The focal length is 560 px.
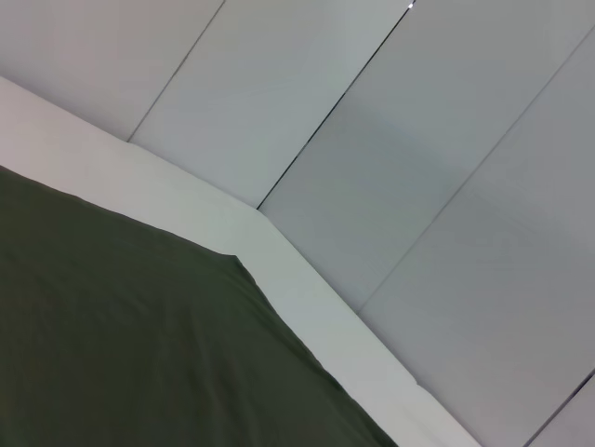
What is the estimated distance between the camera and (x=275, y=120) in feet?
4.16

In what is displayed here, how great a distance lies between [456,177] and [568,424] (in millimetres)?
478

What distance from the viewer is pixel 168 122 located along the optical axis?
3.710 ft

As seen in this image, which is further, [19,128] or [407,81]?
[407,81]

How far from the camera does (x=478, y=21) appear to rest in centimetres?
117.4

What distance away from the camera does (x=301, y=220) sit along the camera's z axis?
1.32 m

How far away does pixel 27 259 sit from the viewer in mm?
488

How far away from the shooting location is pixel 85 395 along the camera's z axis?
0.39 metres

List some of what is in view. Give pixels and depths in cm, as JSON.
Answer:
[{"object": "shirt", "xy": [139, 345], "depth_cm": 49.0}]

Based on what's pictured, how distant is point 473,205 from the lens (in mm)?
1086

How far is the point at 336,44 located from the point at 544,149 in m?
0.48

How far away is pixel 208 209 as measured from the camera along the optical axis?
3.505 ft

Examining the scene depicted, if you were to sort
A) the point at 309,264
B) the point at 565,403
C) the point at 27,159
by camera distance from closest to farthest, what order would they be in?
the point at 27,159, the point at 565,403, the point at 309,264

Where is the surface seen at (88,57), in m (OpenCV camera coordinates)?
(-0.345, -0.290, 0.975)

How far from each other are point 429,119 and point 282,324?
61.9 cm

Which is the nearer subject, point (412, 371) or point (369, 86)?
point (412, 371)

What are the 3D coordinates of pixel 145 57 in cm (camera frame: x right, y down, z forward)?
(-26.3, -30.7, 103.0)

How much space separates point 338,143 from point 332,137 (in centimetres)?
2.7
